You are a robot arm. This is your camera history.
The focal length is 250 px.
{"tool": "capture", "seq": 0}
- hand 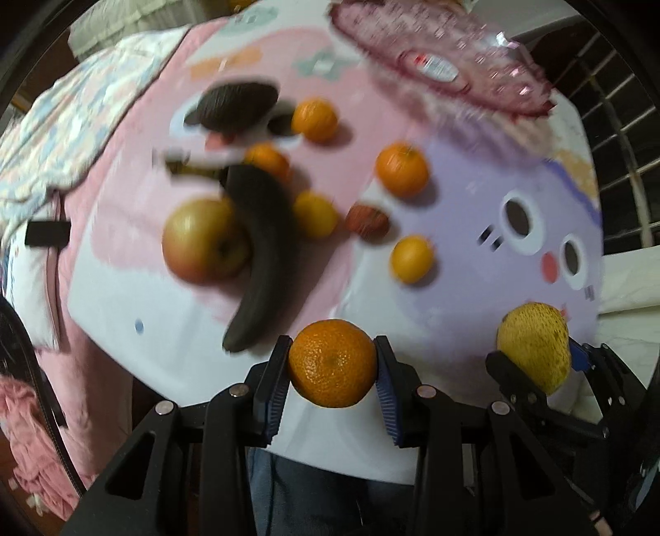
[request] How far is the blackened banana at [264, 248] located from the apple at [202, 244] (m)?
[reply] About 0.04 m
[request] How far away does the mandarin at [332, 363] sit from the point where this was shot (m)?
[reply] About 0.09 m
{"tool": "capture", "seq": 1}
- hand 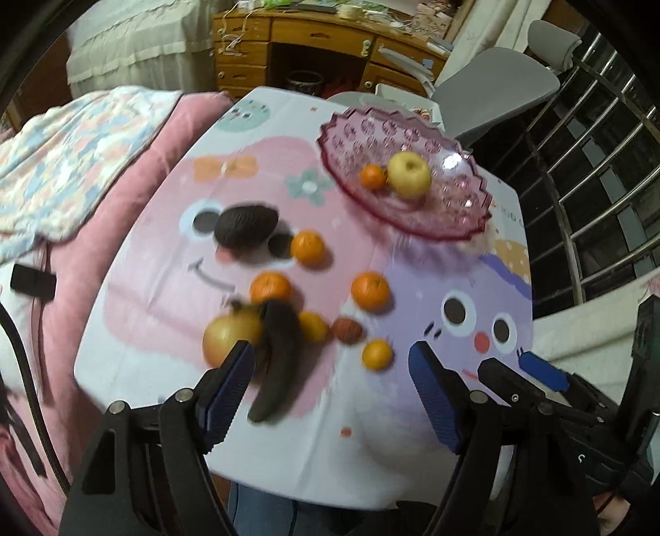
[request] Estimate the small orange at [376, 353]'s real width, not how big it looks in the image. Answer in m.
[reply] About 0.04 m
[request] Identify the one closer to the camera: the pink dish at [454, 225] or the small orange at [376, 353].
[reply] The small orange
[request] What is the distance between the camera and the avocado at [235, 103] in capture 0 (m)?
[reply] About 0.16 m
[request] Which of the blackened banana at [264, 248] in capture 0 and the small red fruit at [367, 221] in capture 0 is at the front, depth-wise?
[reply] The blackened banana
